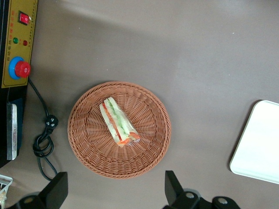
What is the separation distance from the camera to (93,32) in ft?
1.589

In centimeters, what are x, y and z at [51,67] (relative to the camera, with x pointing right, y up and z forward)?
(-26.4, 11.7, 49.7)

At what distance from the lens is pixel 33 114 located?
52.1 centimetres

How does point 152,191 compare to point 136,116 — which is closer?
point 136,116

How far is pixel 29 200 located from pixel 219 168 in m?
0.604

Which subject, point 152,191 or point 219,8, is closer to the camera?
point 219,8

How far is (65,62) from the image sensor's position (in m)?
0.496

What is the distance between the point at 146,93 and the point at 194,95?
0.529ft

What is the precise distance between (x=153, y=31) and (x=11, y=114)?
1.416ft

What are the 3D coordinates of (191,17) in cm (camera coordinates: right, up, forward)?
(14.6, 26.0, 48.7)

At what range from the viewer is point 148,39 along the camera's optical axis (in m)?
0.494

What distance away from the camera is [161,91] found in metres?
0.522

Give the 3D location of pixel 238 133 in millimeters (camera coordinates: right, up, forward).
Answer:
(324, -88, 557)

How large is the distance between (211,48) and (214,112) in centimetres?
19.7

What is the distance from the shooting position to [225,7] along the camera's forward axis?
0.486 m

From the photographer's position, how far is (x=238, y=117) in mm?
547

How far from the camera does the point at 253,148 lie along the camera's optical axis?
22.32 inches

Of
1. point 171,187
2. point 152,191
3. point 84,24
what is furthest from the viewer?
point 152,191

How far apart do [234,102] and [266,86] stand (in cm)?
11.0

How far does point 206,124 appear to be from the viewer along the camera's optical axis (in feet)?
1.793

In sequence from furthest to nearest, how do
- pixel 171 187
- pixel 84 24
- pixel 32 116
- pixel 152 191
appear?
pixel 152 191
pixel 32 116
pixel 84 24
pixel 171 187

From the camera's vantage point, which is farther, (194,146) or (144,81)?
(194,146)

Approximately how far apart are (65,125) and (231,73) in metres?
0.541
